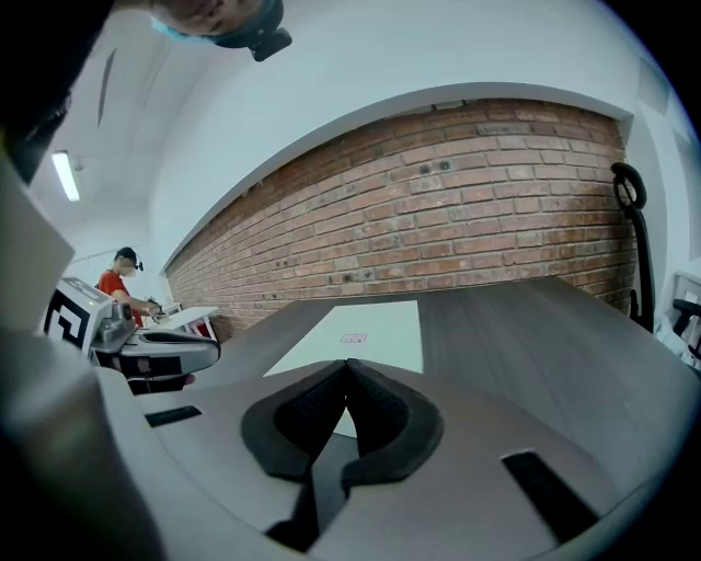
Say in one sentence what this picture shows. A black two-fingered gripper points at a pale sheet lying on a grey table in front of a brick wall.
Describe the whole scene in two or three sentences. A wide fisheye view looks past dark gripper fingers across a grey tabletop with a pale, flat rectangular sheet on it. Behind the table is a reddish-brown brick wall set in a white surround. At the left, a person in a red top and dark cap works at another table, beyond a white device with a black-and-white square marker.
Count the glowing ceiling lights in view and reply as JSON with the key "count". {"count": 1}
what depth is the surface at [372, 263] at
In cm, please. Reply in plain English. It's about 66.1 cm away.
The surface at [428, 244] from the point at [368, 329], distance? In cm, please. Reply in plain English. Looks like 40.9 cm.
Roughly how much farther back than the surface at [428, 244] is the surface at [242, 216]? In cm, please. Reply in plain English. It's 34.0 cm farther away.
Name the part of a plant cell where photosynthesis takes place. The chloroplast
